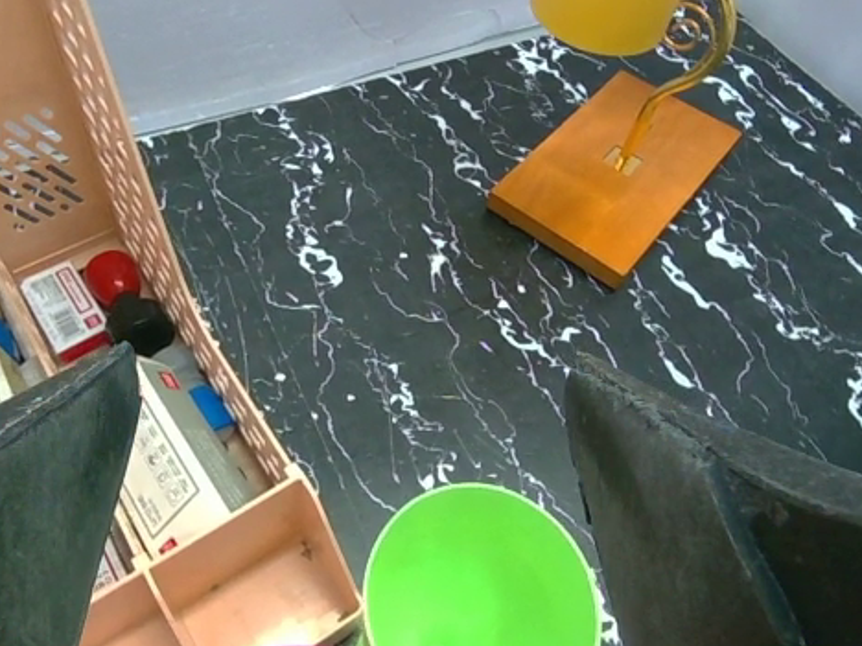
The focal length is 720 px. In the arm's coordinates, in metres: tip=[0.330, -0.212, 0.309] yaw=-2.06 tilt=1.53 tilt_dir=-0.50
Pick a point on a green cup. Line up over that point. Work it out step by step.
Green cup: pixel (483, 606)
Going straight down, the gripper lands at: (316, 637)
Offset right in the image ≈ 0.068 m
Offset up in the image ≈ 0.001 m
Image right, in the arm's axes = (cos(yaw), sin(yaw)) = (cos(-2.06), sin(-2.06)) = (-0.470, -0.883)
Image up, in the arm's axes = (-sin(yaw), cos(yaw)) = (0.883, -0.470)
Move = offset right · image right + offset up · image up = 0.068 · (-0.470, -0.883) + 0.001 · (0.883, -0.470) = (-0.031, -0.061) m
Target = tip + move = (0.330, -0.212) + (-0.031, -0.061) = (0.299, -0.273) m
Length of the move = √((-0.031)² + (-0.061)²) = 0.068 m
Lined up to begin with (within 0.02 m)? 0.068 ≥ 0.02, so no
